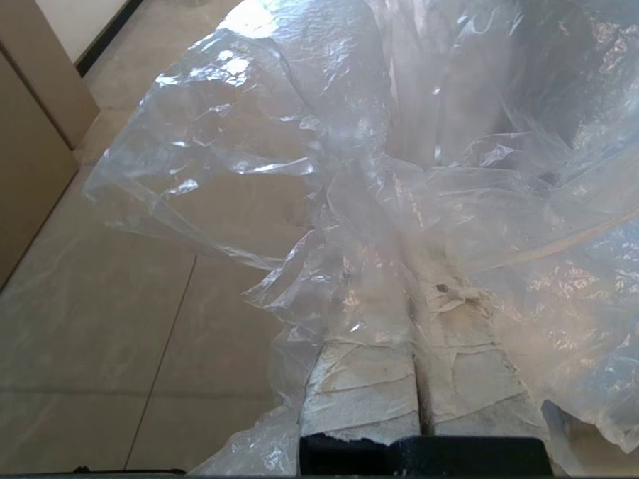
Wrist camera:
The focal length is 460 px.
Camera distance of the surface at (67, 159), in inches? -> 48.1 inches.
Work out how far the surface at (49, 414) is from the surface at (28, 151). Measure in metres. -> 0.607 metres.
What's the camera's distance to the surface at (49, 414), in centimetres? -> 82.0 centimetres.
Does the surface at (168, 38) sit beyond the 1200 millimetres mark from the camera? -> Yes.
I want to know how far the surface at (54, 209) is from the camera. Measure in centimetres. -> 116.7 centimetres.
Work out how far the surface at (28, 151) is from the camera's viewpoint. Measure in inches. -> 43.3 inches.
